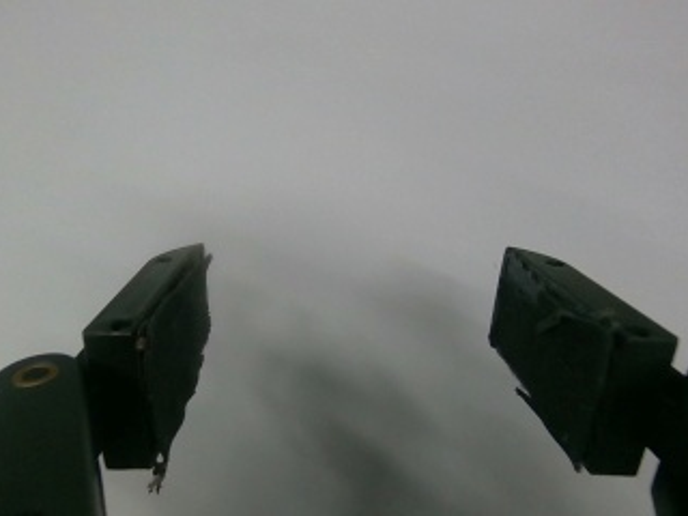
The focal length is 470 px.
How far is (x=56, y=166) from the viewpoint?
0.158 m

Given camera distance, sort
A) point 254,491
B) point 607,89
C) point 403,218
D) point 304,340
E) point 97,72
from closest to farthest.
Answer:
point 254,491 → point 304,340 → point 403,218 → point 97,72 → point 607,89

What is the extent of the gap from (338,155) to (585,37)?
0.464 feet

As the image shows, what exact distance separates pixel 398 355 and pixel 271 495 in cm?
5.0

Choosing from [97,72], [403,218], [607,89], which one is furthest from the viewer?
[607,89]

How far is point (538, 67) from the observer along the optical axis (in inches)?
8.27

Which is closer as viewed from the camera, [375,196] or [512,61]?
[375,196]

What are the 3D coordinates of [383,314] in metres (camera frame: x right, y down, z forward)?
(0.012, 0.017, 0.141)

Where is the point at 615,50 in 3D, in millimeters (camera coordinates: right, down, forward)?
(123, -94, 222)

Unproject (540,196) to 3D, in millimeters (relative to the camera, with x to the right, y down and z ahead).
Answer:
(69, -22, 171)

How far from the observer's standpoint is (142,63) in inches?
7.50

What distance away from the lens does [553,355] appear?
0.270ft

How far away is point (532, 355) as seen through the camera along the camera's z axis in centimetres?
8.8

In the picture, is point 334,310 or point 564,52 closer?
point 334,310

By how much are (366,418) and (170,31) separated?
18.5 cm

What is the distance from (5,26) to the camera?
0.196 meters

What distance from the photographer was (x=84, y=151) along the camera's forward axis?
0.163m

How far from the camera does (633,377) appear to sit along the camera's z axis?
0.071 metres

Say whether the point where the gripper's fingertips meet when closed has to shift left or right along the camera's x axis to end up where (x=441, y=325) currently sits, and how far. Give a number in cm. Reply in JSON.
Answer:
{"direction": "right", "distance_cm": 2.9}

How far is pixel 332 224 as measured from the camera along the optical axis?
6.14 inches

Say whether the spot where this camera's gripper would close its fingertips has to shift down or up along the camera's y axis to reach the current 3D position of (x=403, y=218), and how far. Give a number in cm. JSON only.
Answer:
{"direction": "up", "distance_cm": 2.0}

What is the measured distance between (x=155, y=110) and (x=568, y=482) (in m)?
0.181

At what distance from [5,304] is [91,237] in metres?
0.031

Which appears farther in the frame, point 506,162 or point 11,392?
point 506,162

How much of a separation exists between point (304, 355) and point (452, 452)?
0.151 ft

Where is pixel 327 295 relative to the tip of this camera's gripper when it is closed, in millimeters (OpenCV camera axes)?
(-4, 5, 30)

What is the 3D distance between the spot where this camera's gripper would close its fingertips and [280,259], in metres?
0.040
